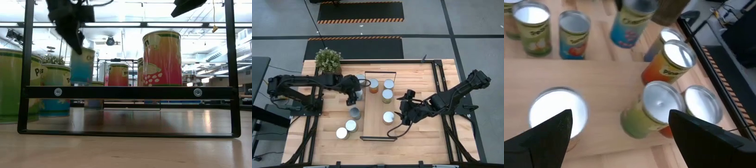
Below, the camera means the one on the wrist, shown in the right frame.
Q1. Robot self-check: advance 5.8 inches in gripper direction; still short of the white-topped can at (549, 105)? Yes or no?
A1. no

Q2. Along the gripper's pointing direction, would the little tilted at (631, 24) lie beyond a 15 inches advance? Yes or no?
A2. no

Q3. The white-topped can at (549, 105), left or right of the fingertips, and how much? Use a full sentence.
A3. Centering the tool tip on the white-topped can at (549, 105) calls for a sideways translation of 3 inches left.

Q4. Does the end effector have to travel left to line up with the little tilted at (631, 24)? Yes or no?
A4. no

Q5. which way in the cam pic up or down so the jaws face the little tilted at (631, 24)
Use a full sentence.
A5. In the wrist camera frame, the gripper points at the little tilted at (631, 24) by going up.

